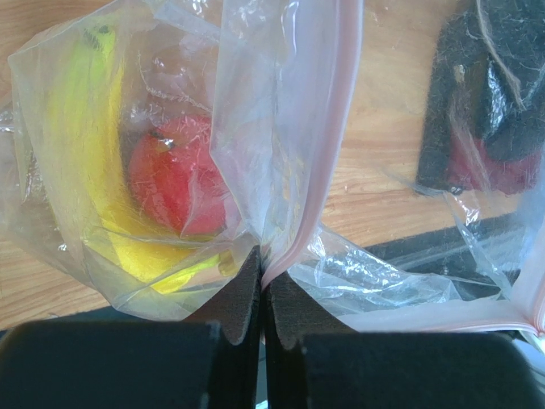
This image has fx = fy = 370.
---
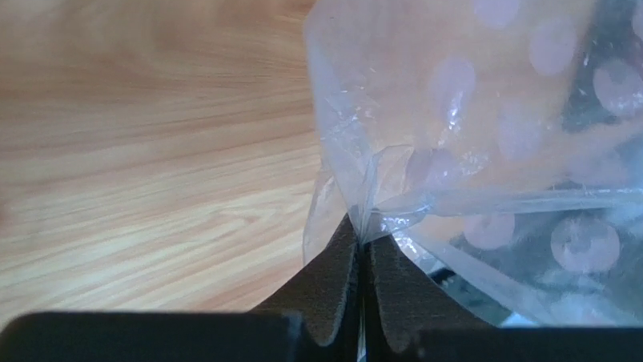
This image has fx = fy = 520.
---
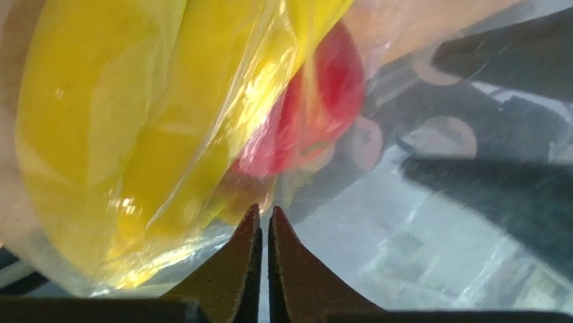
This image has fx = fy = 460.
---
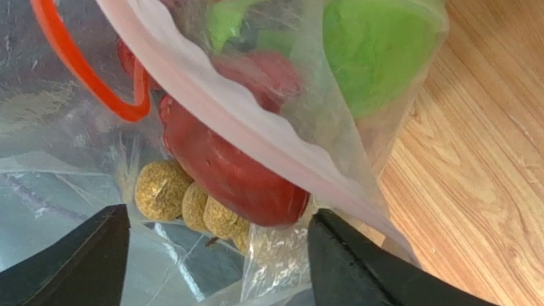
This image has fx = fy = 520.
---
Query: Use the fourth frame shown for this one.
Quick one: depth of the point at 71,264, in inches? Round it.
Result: 4
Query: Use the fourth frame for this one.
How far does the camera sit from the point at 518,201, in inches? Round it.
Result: 11
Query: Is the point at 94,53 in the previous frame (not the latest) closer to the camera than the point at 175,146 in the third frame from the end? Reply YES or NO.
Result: YES
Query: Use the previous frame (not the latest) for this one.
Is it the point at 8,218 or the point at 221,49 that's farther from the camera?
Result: point at 8,218
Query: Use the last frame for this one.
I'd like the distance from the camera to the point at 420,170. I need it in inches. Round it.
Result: 12
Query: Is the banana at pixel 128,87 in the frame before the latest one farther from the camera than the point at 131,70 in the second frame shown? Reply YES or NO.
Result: NO
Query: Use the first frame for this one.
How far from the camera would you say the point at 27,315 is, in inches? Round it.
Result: 10
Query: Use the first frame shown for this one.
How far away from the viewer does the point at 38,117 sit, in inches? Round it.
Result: 9
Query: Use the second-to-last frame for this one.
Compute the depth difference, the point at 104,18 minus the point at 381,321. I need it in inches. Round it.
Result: 4
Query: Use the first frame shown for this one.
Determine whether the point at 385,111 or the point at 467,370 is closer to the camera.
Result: point at 467,370
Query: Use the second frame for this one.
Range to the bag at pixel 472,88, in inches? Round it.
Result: 10
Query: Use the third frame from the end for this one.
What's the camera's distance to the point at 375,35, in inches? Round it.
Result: 9
